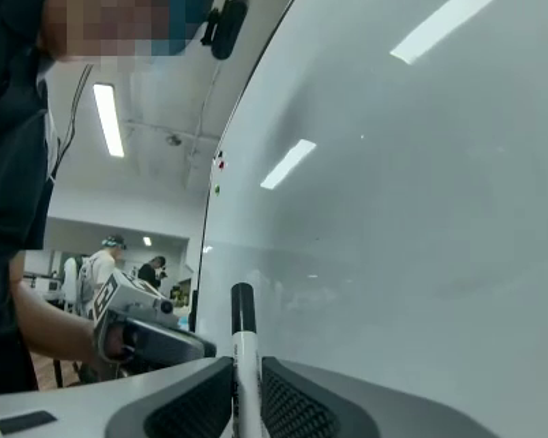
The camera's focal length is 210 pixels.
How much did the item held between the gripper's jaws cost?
The photo does not show its cost.
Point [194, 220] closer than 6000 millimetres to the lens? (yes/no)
yes
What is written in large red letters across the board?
No red letters are written on it.
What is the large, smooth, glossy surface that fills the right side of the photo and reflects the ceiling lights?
It is a whiteboard.
